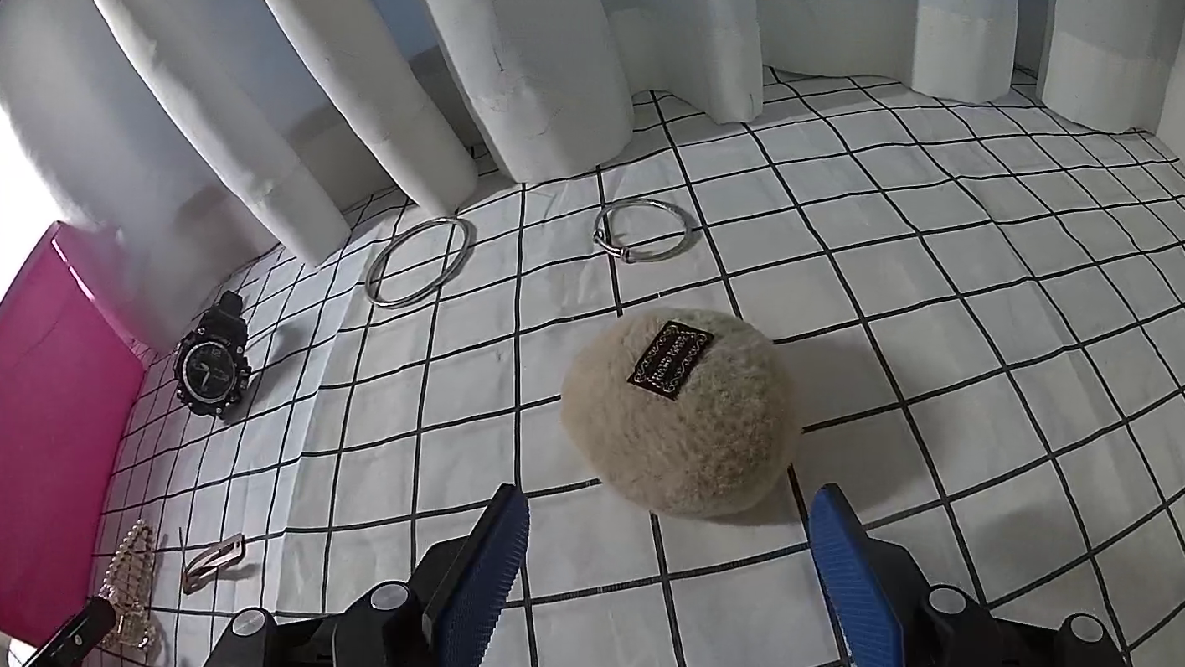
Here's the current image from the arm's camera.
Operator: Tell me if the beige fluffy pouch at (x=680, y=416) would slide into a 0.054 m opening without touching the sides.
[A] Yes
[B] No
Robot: B
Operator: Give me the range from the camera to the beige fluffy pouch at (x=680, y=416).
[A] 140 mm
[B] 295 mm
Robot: A
